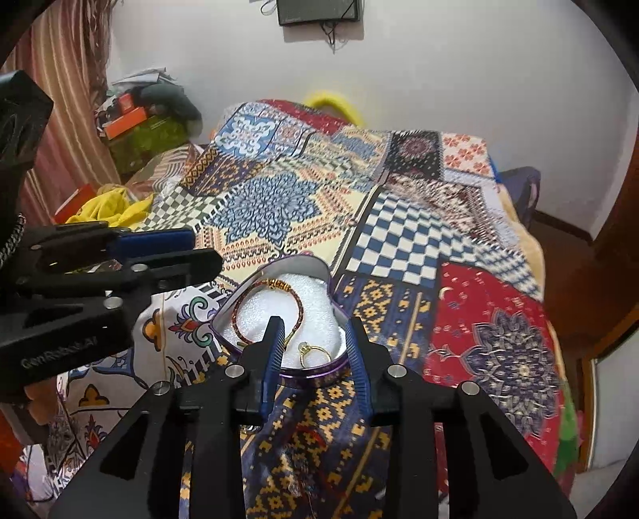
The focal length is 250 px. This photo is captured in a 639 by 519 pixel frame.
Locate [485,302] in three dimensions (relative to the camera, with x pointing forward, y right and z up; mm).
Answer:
(179, 155, -35)

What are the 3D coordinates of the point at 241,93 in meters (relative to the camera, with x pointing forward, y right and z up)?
(1.186, -0.423, 1.032)

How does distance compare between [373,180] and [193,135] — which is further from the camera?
[193,135]

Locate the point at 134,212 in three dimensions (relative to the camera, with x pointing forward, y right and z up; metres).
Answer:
(0.476, -0.427, 0.124)

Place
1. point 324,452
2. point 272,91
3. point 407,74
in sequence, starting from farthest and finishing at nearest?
point 272,91 → point 407,74 → point 324,452

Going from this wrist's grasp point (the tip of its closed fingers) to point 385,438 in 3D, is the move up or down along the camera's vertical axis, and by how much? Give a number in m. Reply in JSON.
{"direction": "down", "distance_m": 0.073}

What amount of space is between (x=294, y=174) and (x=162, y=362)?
27.4 centimetres

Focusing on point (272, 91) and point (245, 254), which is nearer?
point (245, 254)

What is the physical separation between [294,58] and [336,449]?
1.471m

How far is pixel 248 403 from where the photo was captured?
0.065 meters

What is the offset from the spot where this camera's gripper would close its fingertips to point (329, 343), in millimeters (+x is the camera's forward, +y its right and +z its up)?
(33, 11, -18)

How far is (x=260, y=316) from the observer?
0.181 m

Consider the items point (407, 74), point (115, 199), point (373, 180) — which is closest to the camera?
point (373, 180)

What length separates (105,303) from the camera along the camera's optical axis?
0.199ft

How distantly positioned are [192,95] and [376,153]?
4.816 feet

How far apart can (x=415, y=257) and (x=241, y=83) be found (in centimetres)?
149.6

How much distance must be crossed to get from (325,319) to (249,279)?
68mm

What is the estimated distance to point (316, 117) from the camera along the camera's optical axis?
1.998ft

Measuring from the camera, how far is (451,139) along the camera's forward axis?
500 millimetres

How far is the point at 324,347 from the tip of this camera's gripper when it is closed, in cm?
3.6

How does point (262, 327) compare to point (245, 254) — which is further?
point (245, 254)

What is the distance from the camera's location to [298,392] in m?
0.155

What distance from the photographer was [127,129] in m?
1.010

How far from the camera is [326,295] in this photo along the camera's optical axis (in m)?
0.191

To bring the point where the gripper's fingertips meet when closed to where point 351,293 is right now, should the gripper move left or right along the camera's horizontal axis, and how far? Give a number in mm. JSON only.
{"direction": "right", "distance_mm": 34}

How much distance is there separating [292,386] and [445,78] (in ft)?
4.461

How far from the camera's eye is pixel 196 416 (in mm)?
61
